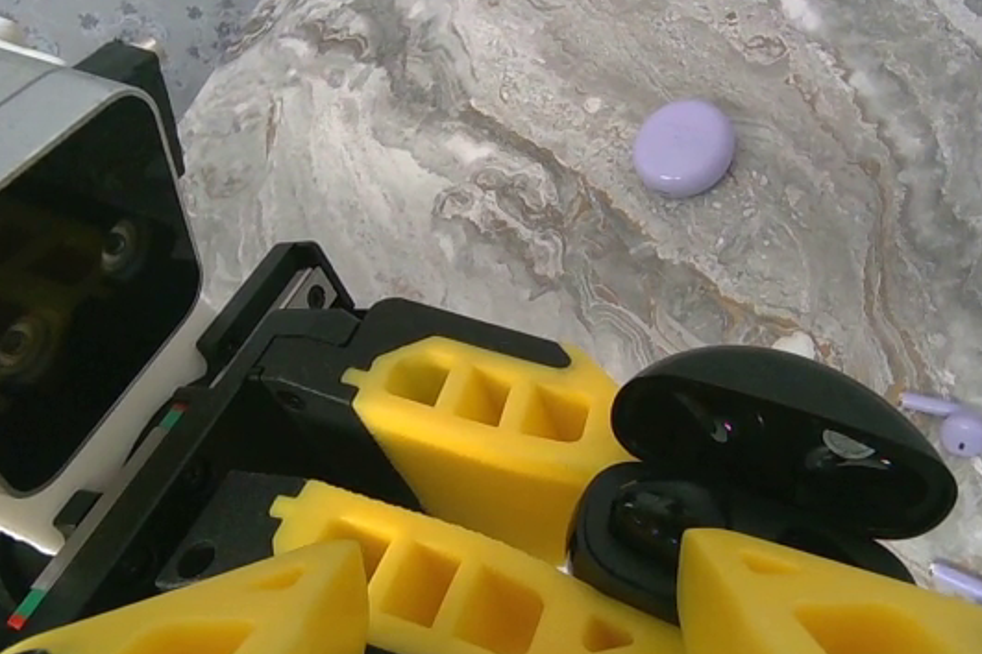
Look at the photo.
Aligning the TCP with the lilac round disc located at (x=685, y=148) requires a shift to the right.
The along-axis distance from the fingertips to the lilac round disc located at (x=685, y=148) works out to 10.8 inches.
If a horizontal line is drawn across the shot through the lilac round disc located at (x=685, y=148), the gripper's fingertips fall below it.
